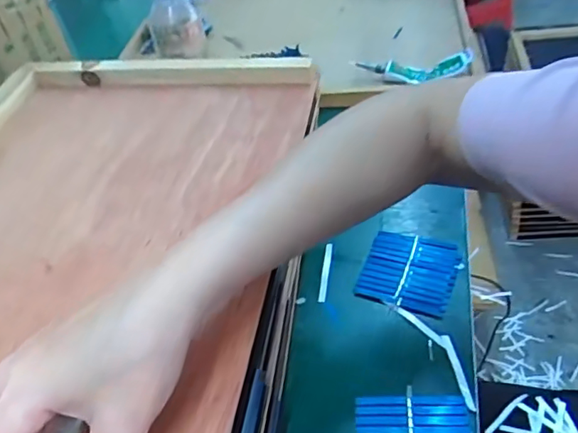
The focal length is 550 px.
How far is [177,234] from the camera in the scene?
1.255 feet

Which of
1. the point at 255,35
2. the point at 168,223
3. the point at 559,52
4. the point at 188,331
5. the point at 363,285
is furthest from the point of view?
the point at 559,52

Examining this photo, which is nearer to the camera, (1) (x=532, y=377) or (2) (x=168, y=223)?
(2) (x=168, y=223)

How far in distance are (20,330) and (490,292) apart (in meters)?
0.824

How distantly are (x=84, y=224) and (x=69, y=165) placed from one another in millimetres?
76

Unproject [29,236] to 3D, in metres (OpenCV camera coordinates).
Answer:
(-0.189, 0.015, 0.403)

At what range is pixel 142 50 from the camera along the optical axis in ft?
2.715

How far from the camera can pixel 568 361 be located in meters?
1.180

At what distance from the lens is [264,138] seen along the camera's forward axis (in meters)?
0.457

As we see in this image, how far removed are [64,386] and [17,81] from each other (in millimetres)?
417

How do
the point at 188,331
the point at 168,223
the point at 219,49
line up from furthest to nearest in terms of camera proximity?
1. the point at 219,49
2. the point at 168,223
3. the point at 188,331

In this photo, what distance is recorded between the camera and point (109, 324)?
24.3 centimetres

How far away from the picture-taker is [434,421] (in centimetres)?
35.6

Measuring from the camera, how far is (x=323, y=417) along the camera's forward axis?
39.9 cm

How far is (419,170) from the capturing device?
345 millimetres

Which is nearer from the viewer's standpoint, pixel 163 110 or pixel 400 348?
pixel 400 348

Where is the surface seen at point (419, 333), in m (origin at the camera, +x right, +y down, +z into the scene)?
(0.101, 0.091, 0.426)

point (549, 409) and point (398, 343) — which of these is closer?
point (398, 343)

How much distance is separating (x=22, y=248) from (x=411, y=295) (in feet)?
0.976

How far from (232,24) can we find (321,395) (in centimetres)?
84.3

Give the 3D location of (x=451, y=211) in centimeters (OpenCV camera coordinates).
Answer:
(14.8, -0.4, 50.6)

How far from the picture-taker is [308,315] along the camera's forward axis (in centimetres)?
44.9
